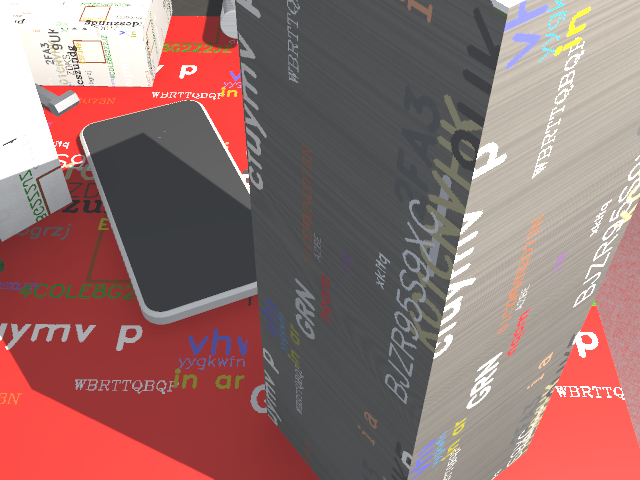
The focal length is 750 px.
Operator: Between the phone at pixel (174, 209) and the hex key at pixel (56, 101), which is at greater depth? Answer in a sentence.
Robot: Of the phone at pixel (174, 209) and the hex key at pixel (56, 101), the more distant from the viewpoint is the hex key.
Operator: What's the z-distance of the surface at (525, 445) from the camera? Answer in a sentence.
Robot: The distance between the lens and the surface at (525, 445) is 28.5 centimetres.
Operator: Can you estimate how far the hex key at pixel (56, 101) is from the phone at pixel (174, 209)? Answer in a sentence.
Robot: Between the phone at pixel (174, 209) and the hex key at pixel (56, 101), the distance is 11.7 centimetres.
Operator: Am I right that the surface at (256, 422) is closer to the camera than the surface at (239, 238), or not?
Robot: yes
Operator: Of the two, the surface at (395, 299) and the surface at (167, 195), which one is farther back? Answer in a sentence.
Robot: For the surface at (395, 299) versus the surface at (167, 195), the deeper object is the surface at (167, 195).
